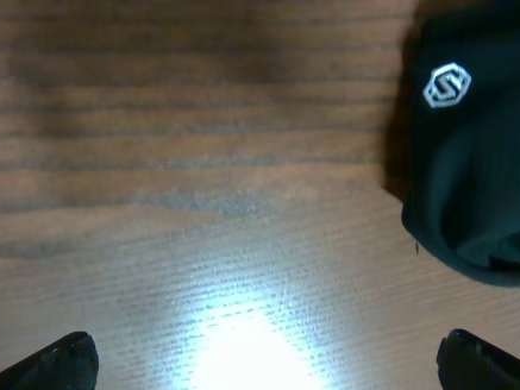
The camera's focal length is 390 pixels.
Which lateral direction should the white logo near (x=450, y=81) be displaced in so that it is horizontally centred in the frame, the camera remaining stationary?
left
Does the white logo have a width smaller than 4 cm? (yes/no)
yes
